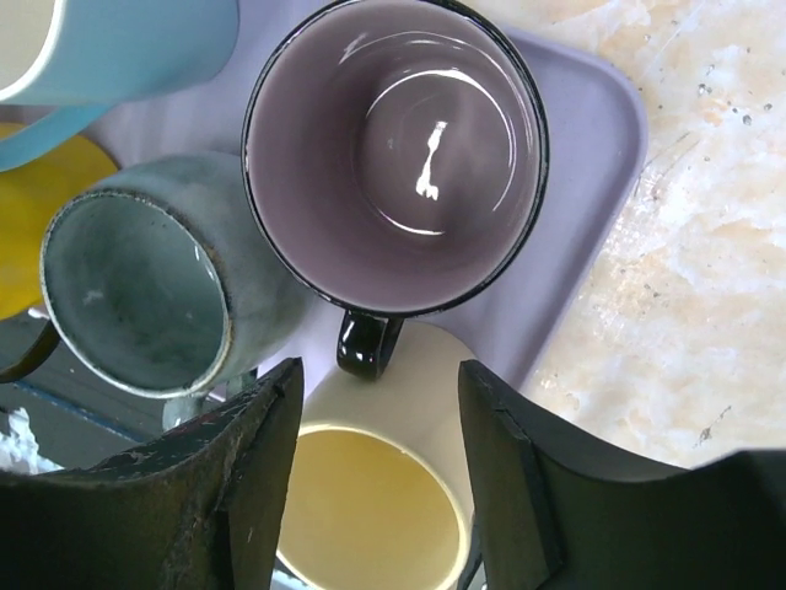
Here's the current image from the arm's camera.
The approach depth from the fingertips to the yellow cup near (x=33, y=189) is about 3.2 inches.
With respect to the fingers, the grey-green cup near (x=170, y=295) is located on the left.
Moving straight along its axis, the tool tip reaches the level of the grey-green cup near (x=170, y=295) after 2.7 inches.
